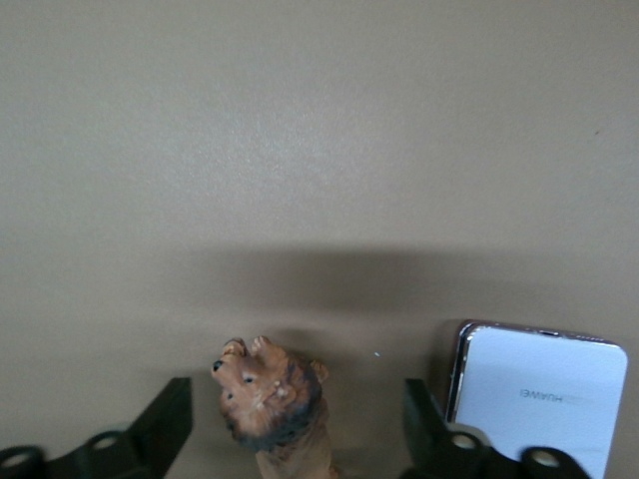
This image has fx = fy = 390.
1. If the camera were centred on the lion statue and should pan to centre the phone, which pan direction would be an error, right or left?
left
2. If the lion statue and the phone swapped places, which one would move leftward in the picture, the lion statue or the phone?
the phone
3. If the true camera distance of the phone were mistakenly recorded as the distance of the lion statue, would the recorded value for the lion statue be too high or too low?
too high
